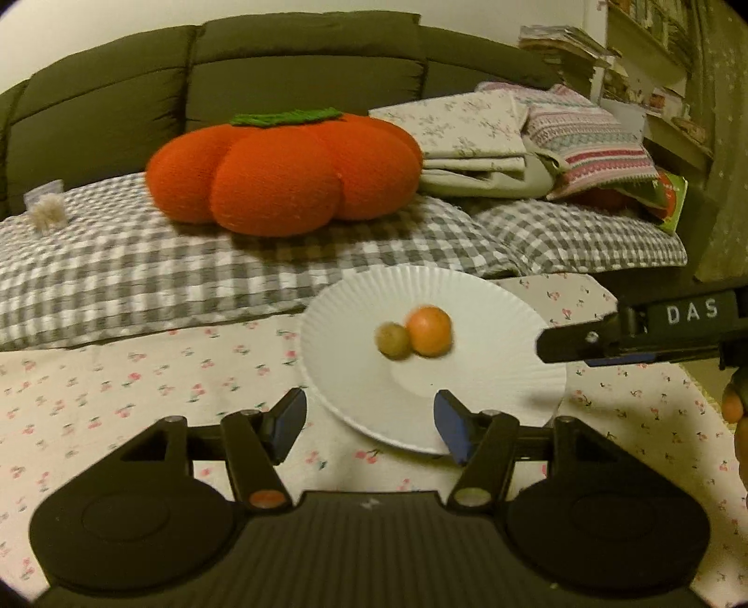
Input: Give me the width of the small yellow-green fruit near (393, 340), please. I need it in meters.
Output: That'd be about 0.028 m.
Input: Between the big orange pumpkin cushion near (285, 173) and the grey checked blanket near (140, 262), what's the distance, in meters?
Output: My estimate is 0.175 m.
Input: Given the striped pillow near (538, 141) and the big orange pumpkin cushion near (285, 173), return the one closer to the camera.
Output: The big orange pumpkin cushion is closer.
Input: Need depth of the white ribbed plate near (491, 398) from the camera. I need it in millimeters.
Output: It's about 249 mm away.
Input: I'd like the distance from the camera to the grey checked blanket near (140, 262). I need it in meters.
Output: Depth: 0.299 m.
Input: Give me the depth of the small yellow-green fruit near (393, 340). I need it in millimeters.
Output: Approximately 281 mm.
